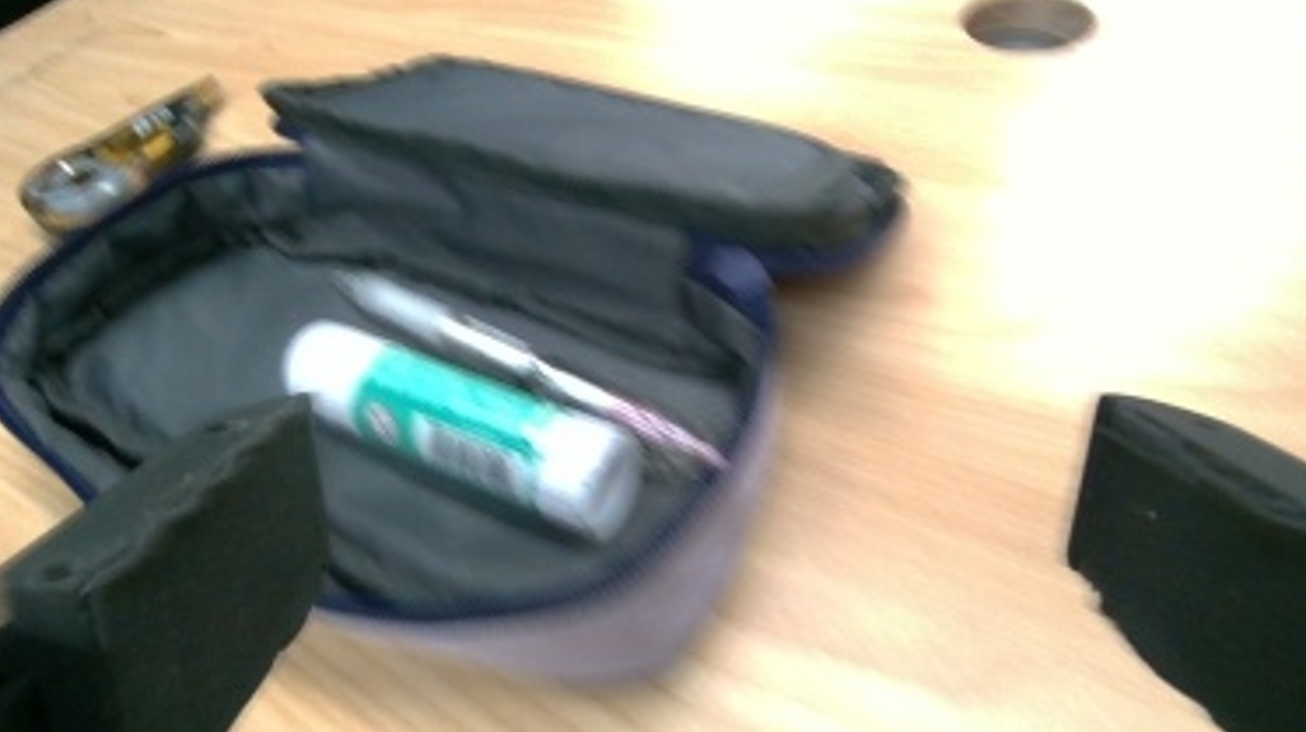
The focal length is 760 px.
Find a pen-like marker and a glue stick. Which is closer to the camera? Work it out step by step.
Pen-like marker: pixel (404, 309), depth ≈ 23.3 cm
Glue stick: pixel (523, 450), depth ≈ 17.2 cm
Comparison: 17.2 < 23.3
Answer: glue stick
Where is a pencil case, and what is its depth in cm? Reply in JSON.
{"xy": [600, 215], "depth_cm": 20.4}
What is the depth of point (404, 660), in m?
0.178
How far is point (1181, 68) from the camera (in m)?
0.271
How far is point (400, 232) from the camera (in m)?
0.252
